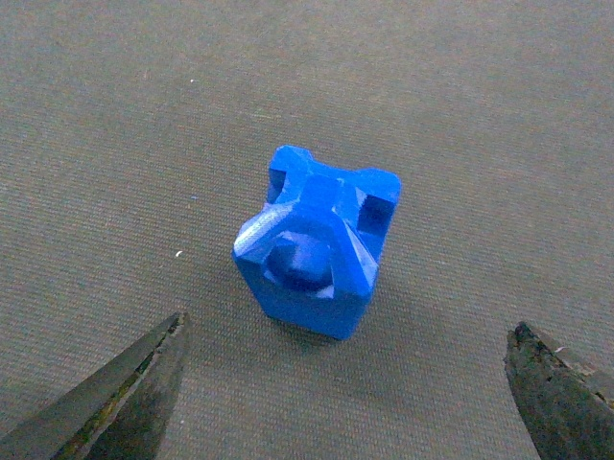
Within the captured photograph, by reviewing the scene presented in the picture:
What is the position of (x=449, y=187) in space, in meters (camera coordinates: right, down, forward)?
(0.082, -0.028, 0.225)

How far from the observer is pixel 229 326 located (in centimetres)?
17.3

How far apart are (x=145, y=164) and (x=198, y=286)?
0.09 meters

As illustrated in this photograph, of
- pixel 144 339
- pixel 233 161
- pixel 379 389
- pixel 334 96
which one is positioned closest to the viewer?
pixel 144 339

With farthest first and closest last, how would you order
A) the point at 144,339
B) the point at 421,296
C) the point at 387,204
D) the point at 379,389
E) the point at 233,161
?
the point at 233,161 > the point at 421,296 > the point at 379,389 > the point at 387,204 > the point at 144,339

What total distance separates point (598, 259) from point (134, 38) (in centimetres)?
33.6

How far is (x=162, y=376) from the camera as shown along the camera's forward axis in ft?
0.27

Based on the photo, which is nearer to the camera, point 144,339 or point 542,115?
point 144,339

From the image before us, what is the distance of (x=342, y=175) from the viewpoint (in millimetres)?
115

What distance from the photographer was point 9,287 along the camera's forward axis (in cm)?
18.0

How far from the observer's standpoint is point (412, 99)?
26.2 cm

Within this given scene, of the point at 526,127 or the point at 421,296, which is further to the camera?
the point at 526,127

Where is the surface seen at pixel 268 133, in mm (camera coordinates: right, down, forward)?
(-26, -60, 224)

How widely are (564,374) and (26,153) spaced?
0.26 m

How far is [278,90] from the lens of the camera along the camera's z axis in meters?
0.26

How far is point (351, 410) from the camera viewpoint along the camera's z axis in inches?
6.24

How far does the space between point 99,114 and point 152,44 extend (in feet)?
0.24

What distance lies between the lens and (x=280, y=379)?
163 millimetres

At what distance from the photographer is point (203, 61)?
27.4 cm

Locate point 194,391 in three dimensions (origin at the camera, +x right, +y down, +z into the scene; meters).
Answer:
(-0.050, 0.068, 0.161)

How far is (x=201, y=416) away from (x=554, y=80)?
11.67 inches

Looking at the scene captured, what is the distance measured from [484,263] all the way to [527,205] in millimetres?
49
